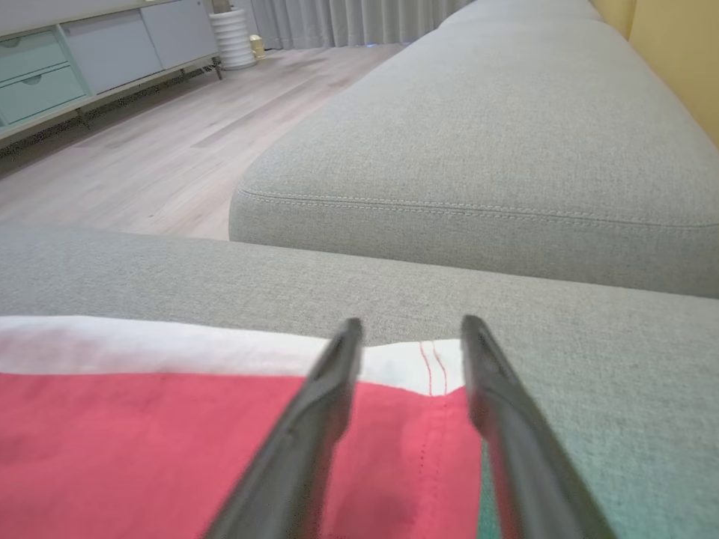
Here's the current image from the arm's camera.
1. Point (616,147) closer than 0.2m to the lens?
no
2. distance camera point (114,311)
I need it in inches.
Approximately 8.6in.
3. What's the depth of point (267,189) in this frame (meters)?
Around 0.426m.
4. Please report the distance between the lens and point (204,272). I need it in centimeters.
Approximately 24.6cm.
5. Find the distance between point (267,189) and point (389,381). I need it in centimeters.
34.2cm
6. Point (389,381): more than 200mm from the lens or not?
no
